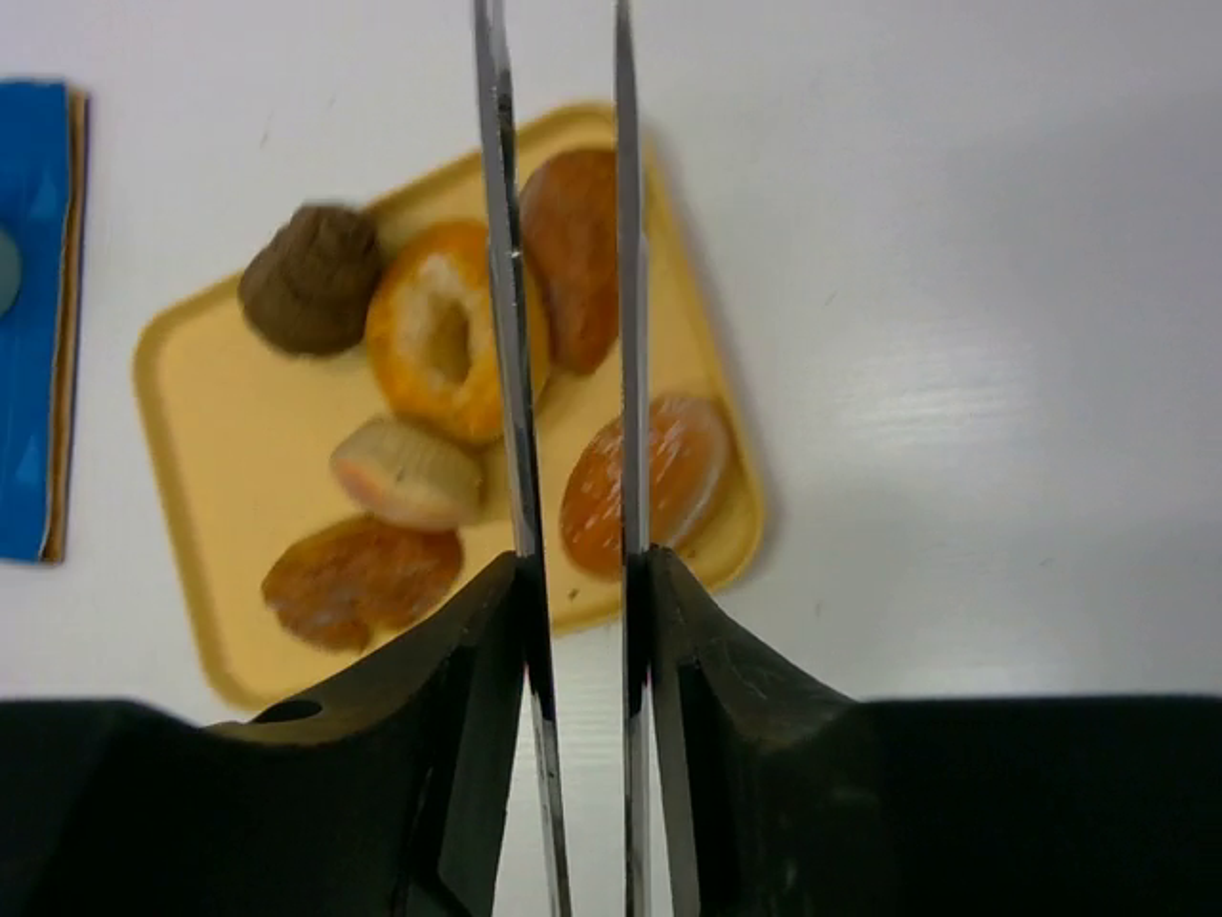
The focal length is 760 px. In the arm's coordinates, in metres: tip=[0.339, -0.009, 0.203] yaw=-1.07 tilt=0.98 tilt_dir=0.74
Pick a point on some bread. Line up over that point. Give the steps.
Bread: at (566, 211)
Going straight down, the gripper lands at: (744, 533)
Offset right in the image ≈ -0.066 m
Offset up in the image ≈ 0.135 m
Image right, in the arm's axes = (cos(yaw), sin(yaw)) = (cos(-1.07), sin(-1.07)) = (0.480, -0.877)
Image up, in the arm's axes = (-sin(yaw), cos(yaw)) = (0.877, 0.480)
Move = offset right · image right + offset up · image up = -0.066 · (0.480, -0.877) + 0.135 · (0.877, 0.480) = (0.087, 0.123) m
Target = tip + move = (0.339, -0.009) + (0.087, 0.123) = (0.426, 0.114) m
Length of the move = √(0.087² + 0.123²) = 0.151 m
Already lined up (within 0.02 m)? 0.151 ≥ 0.02, so no
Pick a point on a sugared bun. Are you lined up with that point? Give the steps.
Sugared bun: at (690, 438)
Going straight down, the gripper lands at: (744, 533)
Offset right in the image ≈ -0.013 m
Offset up in the image ≈ 0.037 m
Image right, in the arm's axes = (cos(yaw), sin(yaw)) = (cos(-1.07), sin(-1.07)) = (0.480, -0.877)
Image up, in the arm's axes = (-sin(yaw), cos(yaw)) = (0.877, 0.480)
Move = offset right · image right + offset up · image up = -0.013 · (0.480, -0.877) + 0.037 · (0.877, 0.480) = (0.026, 0.029) m
Target = tip + move = (0.339, -0.009) + (0.026, 0.029) = (0.365, 0.020) m
Length of the move = √(0.026² + 0.029²) = 0.039 m
Lined up (within 0.02 m)? 0.039 ≥ 0.02, so no
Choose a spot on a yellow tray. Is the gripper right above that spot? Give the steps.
Yellow tray: at (243, 421)
Going straight down, the gripper lands at: (744, 533)
Offset right in the image ≈ -0.261 m
Offset up in the image ≈ 0.060 m
Image right, in the arm's axes = (cos(yaw), sin(yaw)) = (cos(-1.07), sin(-1.07)) = (0.480, -0.877)
Image up, in the arm's axes = (-sin(yaw), cos(yaw)) = (0.877, 0.480)
Move = offset right · image right + offset up · image up = -0.261 · (0.480, -0.877) + 0.060 · (0.877, 0.480) = (-0.073, 0.258) m
Target = tip + move = (0.339, -0.009) + (-0.073, 0.258) = (0.266, 0.249) m
Length of the move = √((-0.073)² + 0.258²) = 0.268 m
Lined up (within 0.02 m)? 0.268 ≥ 0.02, so no
